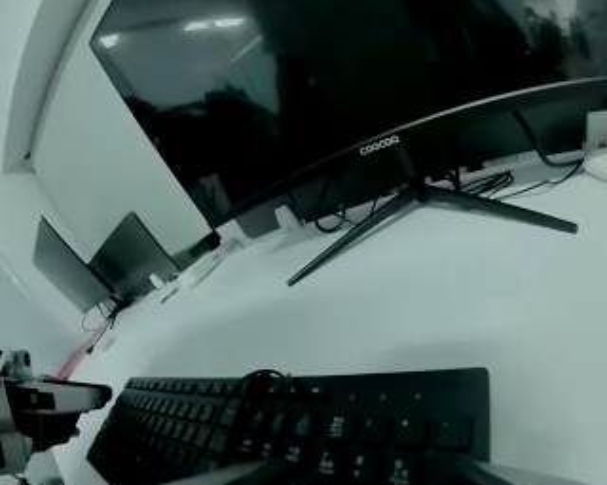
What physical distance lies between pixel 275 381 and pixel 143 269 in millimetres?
976

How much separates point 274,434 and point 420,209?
337 mm

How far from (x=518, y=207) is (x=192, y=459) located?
346 millimetres

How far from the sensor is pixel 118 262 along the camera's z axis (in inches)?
40.98

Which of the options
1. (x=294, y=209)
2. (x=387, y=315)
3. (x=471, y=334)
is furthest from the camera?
(x=294, y=209)

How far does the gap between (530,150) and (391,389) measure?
415 mm

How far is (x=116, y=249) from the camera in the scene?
3.249 ft

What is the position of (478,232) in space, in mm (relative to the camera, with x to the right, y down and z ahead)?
(173, -18, 258)

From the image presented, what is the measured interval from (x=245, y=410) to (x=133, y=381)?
24.4 centimetres

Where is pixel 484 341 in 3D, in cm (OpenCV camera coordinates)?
(11.2, 5.8, 14.6)

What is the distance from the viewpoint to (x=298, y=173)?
14.15 inches

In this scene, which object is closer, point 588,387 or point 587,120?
point 588,387

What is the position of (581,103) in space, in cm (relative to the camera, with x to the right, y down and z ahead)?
(33.8, -21.2, 26.6)

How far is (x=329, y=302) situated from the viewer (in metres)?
0.290

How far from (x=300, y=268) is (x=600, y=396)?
1.209ft

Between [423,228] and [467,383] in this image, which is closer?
[467,383]

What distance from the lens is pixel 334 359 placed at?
0.688ft

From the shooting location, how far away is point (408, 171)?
369 millimetres

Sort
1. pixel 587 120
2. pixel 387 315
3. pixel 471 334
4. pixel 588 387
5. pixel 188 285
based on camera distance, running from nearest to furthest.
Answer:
pixel 588 387 → pixel 471 334 → pixel 387 315 → pixel 587 120 → pixel 188 285

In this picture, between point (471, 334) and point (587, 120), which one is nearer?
point (471, 334)

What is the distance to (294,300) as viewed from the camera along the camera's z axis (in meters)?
0.336

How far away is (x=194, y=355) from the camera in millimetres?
365

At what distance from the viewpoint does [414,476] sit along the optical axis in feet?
0.270
